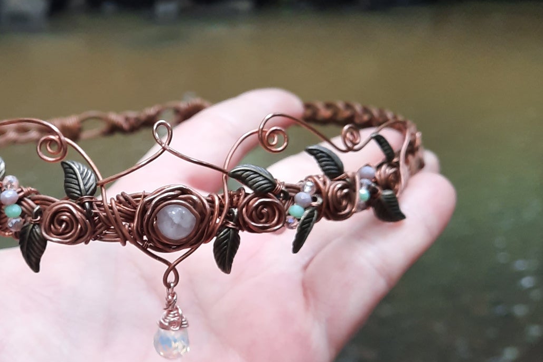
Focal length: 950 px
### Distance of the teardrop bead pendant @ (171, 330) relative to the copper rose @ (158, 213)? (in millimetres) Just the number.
29

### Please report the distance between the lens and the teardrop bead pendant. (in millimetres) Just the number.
236

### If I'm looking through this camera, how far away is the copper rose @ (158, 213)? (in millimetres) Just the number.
241

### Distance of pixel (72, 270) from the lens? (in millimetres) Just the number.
280

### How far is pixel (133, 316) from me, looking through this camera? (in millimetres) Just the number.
269

